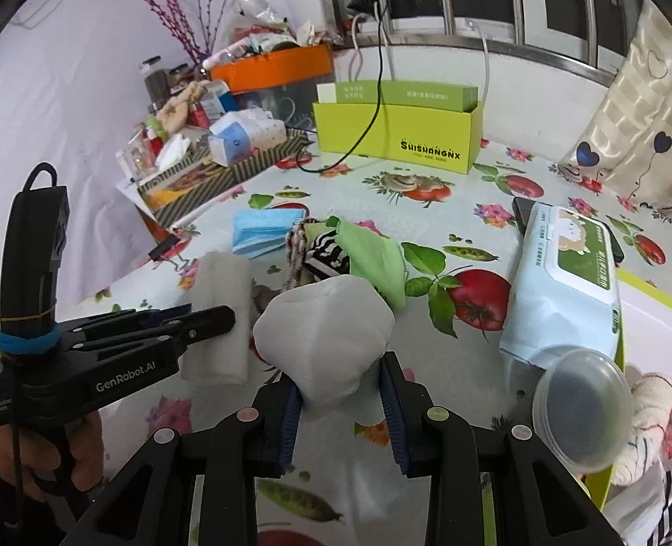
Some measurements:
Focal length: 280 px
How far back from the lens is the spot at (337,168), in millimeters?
approx. 425 millimeters
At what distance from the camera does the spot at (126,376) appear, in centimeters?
approx. 9.1 centimeters
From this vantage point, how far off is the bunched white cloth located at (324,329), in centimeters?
approx. 10.3 centimeters
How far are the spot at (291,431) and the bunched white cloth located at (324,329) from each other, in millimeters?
approx. 39 millimeters
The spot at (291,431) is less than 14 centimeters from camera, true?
yes
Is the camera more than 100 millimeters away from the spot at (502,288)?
yes
